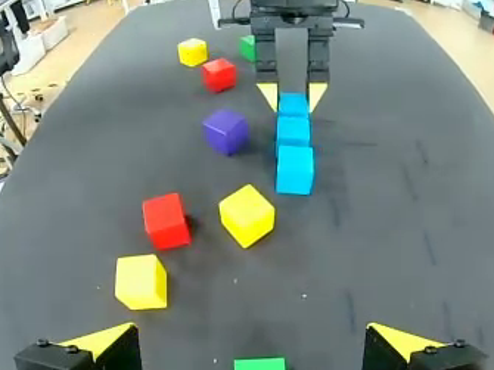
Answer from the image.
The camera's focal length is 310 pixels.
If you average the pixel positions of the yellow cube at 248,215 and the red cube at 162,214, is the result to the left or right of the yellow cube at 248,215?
left

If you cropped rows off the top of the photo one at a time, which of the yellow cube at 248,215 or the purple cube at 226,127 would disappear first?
the purple cube

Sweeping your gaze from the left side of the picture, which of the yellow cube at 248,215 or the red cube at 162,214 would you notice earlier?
the red cube

